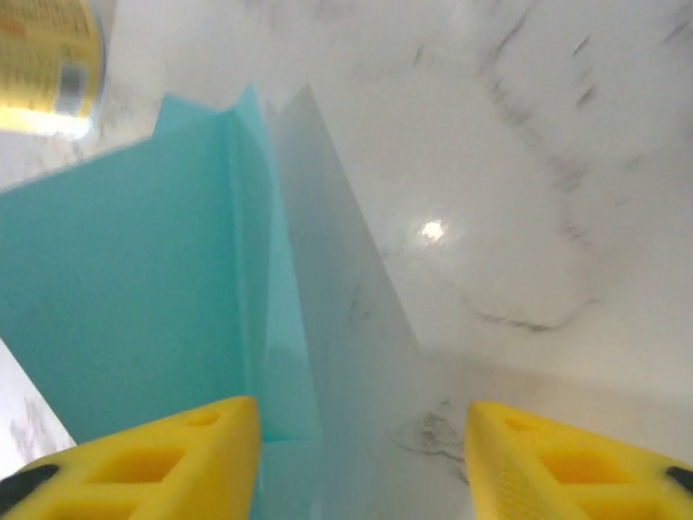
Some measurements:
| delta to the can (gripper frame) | left 15 cm; up 8 cm; forward 16 cm |
